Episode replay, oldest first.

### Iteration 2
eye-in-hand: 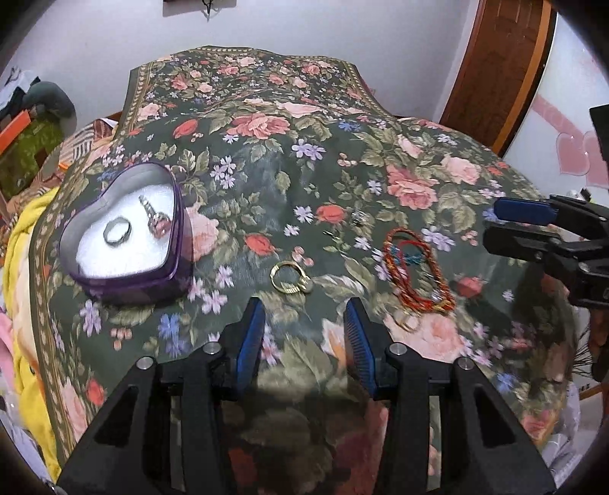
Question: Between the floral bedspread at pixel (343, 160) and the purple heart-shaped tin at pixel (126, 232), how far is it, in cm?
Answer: 18.0

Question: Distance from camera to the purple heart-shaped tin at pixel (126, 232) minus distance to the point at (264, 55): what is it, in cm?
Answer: -42.9

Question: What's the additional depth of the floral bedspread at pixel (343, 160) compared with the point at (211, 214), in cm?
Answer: 3.8


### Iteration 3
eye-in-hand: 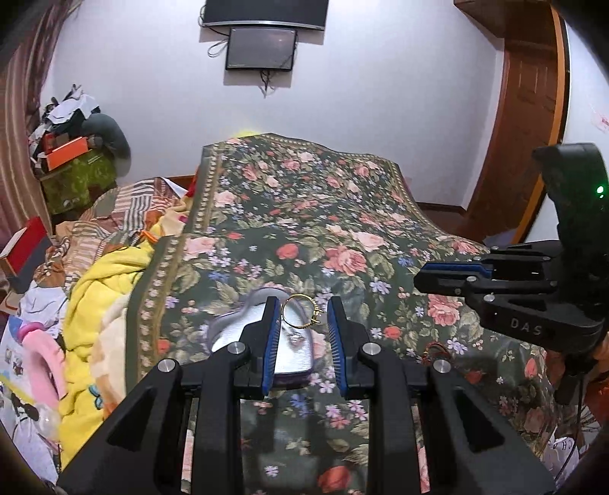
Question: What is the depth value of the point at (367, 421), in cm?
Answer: 15.9


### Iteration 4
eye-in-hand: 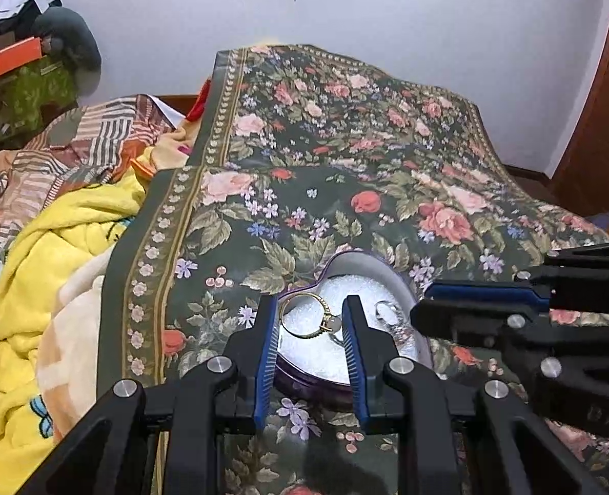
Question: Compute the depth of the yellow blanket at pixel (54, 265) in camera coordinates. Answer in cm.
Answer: 24.4

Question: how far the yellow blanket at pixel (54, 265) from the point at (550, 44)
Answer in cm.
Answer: 233.0

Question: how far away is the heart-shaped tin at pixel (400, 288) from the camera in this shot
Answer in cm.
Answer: 19.7


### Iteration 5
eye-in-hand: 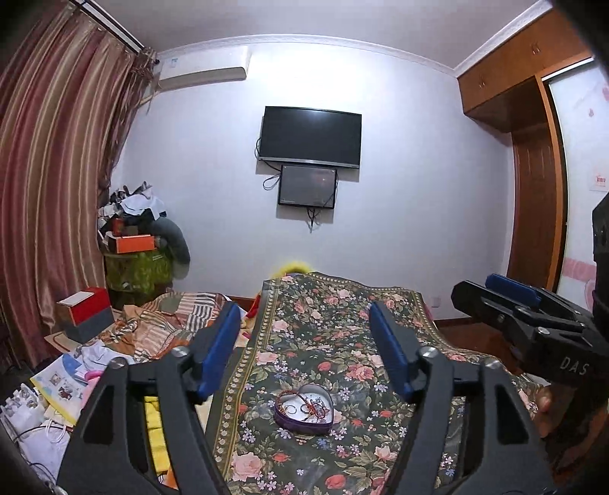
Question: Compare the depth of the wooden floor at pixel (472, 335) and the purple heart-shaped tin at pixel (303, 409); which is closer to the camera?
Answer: purple heart-shaped tin

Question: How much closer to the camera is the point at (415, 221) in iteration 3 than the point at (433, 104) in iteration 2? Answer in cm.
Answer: 103.3

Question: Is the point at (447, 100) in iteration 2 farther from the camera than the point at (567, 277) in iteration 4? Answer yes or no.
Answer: yes

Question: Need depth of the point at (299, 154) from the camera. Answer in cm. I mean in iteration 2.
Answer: 18.7

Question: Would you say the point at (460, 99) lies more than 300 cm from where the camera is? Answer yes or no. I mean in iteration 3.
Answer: no

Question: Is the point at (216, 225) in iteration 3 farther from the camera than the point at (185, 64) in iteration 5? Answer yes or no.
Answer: no

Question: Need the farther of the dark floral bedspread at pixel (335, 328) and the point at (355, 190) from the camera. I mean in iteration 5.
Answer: point at (355, 190)

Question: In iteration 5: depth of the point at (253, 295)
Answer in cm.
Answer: 177.0

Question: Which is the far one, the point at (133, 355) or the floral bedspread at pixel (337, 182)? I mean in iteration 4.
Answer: floral bedspread at pixel (337, 182)

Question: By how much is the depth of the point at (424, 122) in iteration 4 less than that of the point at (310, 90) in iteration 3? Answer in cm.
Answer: 57.6

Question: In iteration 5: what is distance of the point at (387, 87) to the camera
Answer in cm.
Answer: 155.5

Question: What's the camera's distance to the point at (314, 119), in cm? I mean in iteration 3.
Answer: 136.7

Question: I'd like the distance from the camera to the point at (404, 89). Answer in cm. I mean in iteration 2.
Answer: 152.9

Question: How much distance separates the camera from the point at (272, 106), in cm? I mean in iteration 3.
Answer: 126.6

